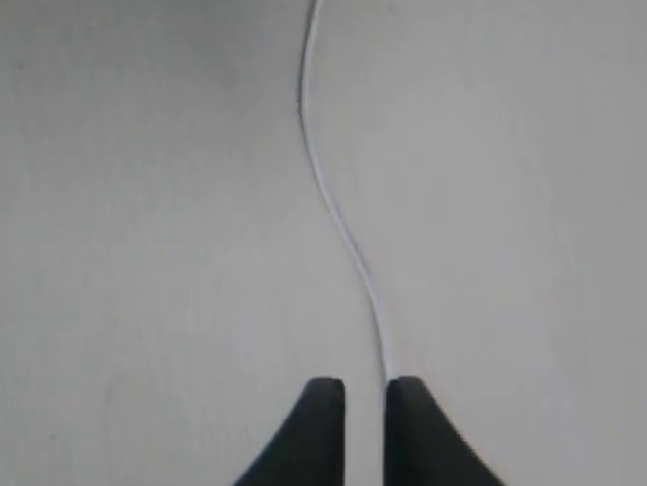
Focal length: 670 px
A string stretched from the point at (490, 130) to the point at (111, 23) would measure 12 cm.
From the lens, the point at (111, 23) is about 19 cm away.
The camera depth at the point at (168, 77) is 19 cm.
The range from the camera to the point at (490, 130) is 21 cm.
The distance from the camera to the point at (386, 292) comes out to 19 cm.
